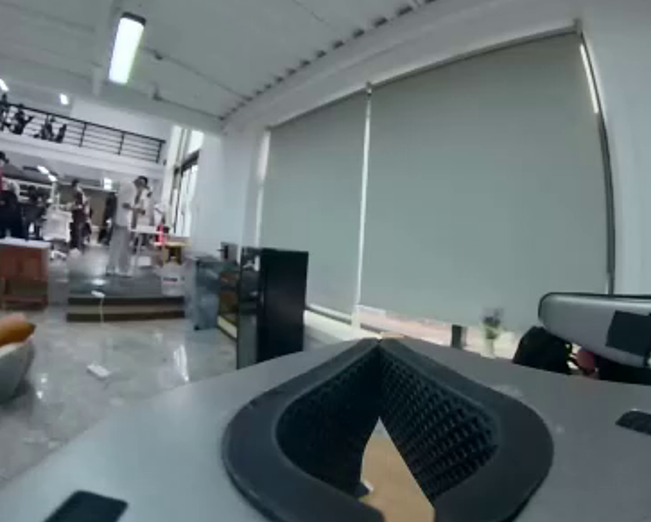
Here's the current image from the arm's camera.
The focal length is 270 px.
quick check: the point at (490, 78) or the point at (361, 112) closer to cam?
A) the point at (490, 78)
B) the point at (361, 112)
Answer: A
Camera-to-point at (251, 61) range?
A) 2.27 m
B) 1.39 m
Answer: A
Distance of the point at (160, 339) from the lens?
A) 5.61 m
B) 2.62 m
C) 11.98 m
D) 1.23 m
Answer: B
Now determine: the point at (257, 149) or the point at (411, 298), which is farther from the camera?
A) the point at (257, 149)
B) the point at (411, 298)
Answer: A
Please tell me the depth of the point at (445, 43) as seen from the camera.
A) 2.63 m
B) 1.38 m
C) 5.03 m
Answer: B
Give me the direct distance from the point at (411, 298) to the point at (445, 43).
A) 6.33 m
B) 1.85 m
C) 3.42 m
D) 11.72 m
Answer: B
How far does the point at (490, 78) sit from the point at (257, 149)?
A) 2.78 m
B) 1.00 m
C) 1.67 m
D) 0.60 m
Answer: A
